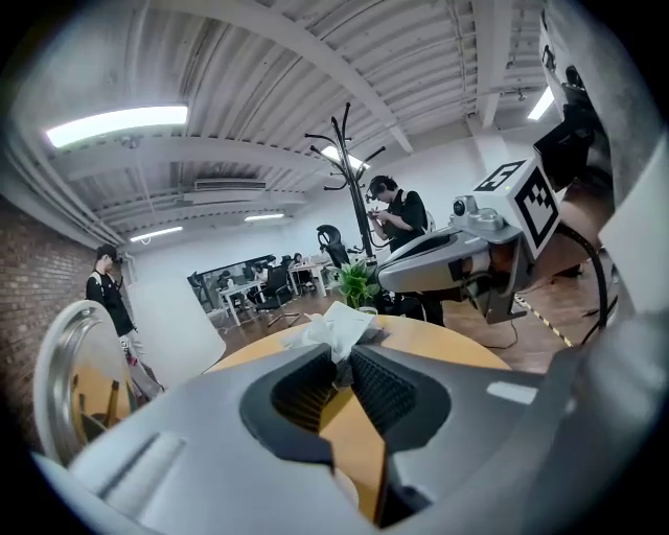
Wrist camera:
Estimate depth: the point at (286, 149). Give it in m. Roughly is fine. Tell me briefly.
2.3 metres or so.
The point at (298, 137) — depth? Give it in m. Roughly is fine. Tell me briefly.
2.1 metres or so.
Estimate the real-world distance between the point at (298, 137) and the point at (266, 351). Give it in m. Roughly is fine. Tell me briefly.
It comes to 2.9 metres.
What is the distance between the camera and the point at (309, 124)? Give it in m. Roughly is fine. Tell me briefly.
It's roughly 1.9 metres from the lens.
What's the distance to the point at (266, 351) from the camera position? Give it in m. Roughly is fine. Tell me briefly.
Maybe 0.6 metres.
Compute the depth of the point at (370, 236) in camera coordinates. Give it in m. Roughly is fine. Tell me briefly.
The depth is 0.7 metres.
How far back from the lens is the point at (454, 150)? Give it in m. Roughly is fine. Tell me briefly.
Depth: 2.2 metres.
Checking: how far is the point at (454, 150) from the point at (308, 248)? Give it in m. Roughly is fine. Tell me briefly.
4.3 metres
